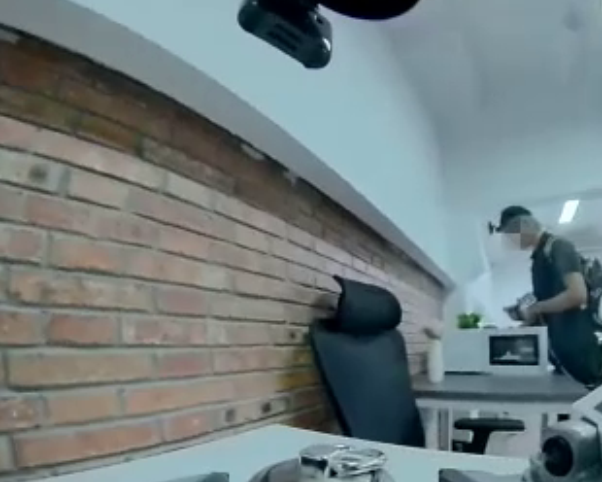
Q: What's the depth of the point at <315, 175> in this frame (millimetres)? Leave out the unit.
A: 896
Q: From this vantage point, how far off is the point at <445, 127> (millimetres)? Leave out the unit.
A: 2748
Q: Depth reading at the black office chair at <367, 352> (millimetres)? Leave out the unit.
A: 828
